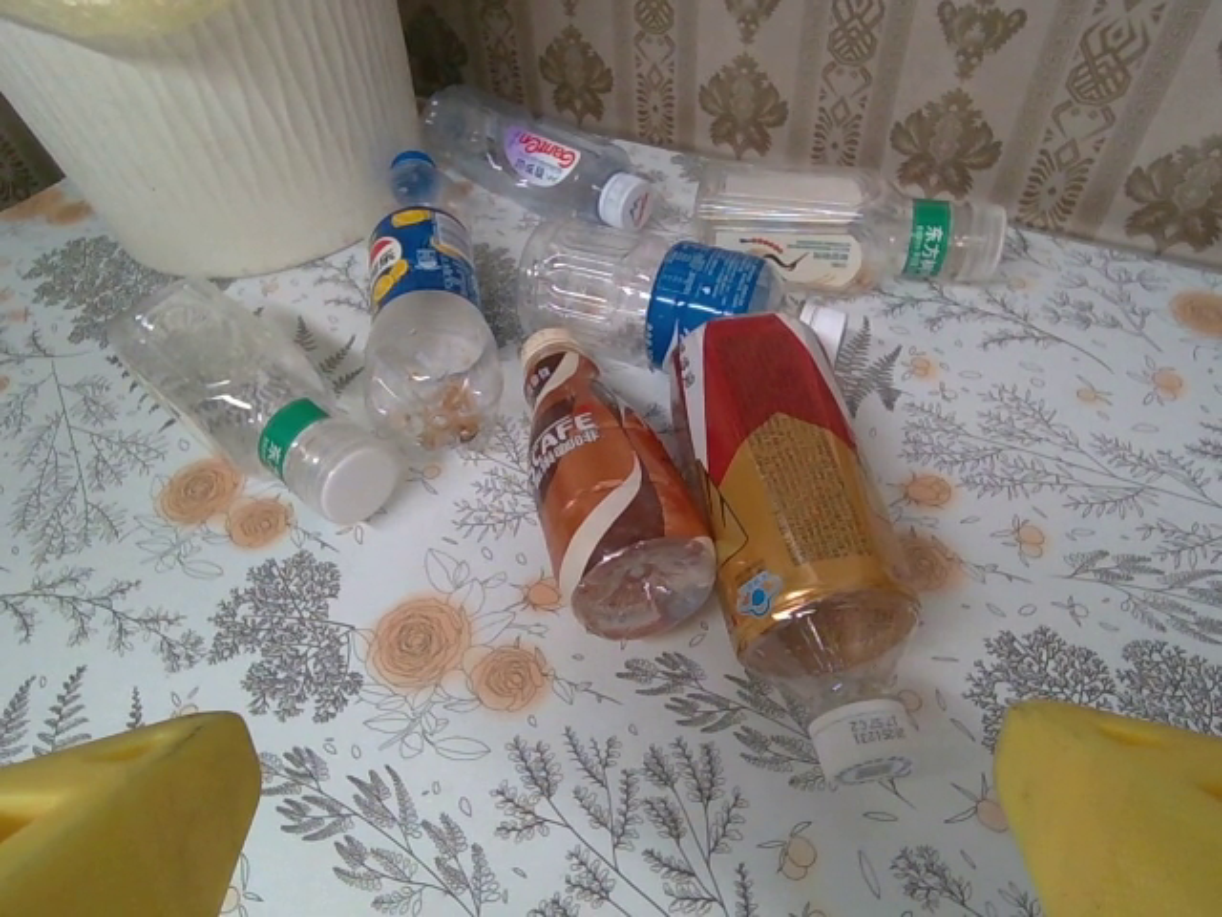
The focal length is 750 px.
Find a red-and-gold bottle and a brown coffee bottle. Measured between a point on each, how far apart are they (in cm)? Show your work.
Red-and-gold bottle: at (793, 497), depth ≈ 25.6 cm
Brown coffee bottle: at (602, 488), depth ≈ 26.8 cm
Gap in the image plane ≈ 6.6 cm
Depth gap = 26.8 - 25.6 = 1.2 cm
Straight-line distance = sqrt(gap in the image plane^2 + depth gap^2) = sqrt(6.6^2 + 1.2^2) = 6.7 cm
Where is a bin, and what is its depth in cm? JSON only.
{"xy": [231, 134], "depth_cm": 39.8}
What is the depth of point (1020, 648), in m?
0.283
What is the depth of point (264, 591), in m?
0.320
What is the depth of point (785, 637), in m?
0.239
